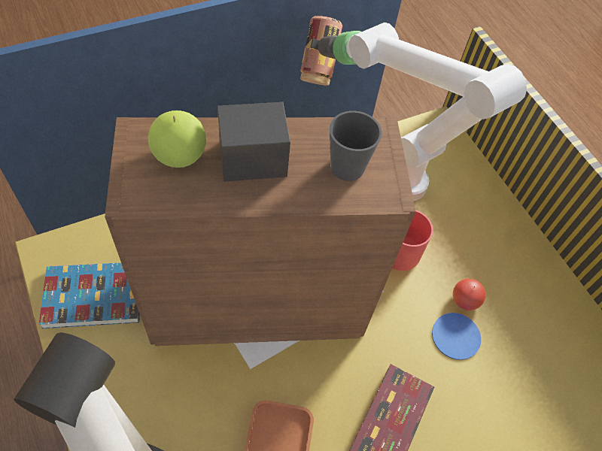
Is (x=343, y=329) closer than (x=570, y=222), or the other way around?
(x=343, y=329)

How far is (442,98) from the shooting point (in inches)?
96.97

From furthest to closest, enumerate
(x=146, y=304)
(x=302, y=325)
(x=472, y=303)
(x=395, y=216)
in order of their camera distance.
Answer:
(x=472, y=303), (x=302, y=325), (x=146, y=304), (x=395, y=216)

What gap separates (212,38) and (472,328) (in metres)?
0.889

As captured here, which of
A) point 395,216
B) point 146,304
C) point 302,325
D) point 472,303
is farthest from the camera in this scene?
point 472,303

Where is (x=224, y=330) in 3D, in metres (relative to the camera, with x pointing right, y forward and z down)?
(-0.141, 1.131, 0.194)

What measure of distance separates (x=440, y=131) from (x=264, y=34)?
57.9cm

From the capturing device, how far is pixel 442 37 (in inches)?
104.74

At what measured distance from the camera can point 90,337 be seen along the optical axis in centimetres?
117.2

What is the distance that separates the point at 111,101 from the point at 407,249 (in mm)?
800

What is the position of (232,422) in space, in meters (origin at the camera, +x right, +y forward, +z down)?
(-0.123, 1.108, 0.355)

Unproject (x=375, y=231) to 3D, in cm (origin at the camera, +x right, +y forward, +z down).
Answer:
(10.5, 86.9, 0.9)

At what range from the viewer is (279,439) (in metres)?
1.094

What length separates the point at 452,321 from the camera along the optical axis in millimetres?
1242

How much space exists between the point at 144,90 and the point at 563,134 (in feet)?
3.152

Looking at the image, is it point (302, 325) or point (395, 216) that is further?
point (302, 325)

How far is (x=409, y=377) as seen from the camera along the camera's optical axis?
1.138 m

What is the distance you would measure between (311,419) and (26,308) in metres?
1.141

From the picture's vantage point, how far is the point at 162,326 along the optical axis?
3.600ft

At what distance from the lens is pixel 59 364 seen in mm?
568

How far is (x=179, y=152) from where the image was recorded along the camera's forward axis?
0.799 m

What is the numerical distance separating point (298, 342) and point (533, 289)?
518 millimetres
